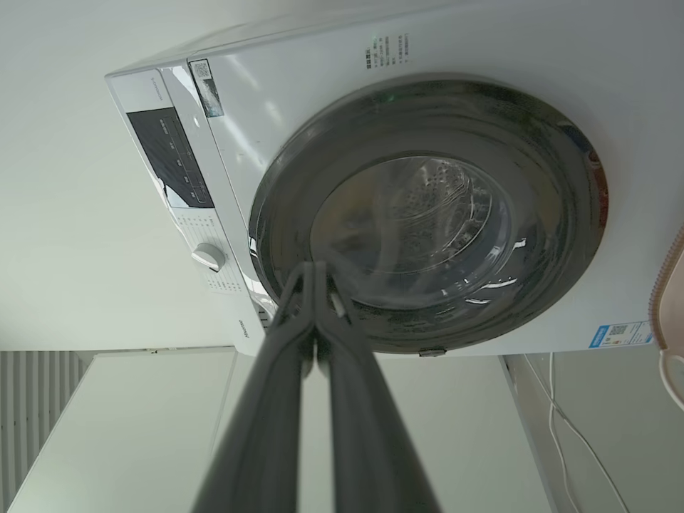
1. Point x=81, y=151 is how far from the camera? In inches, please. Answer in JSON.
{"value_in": 41.5}
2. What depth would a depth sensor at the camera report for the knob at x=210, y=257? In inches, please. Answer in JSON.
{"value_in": 22.7}
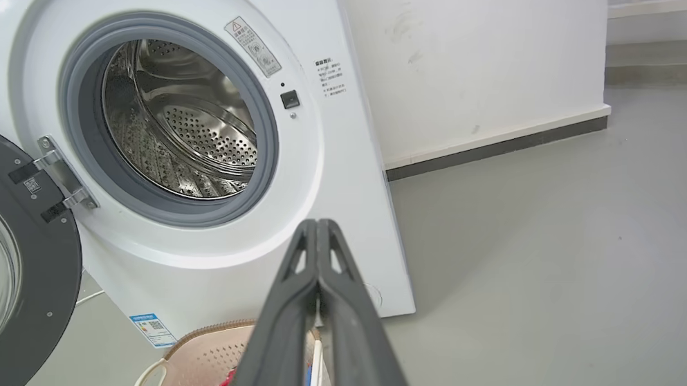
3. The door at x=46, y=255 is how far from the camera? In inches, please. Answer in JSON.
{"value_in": 19.4}
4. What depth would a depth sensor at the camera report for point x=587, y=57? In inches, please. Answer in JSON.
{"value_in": 39.8}
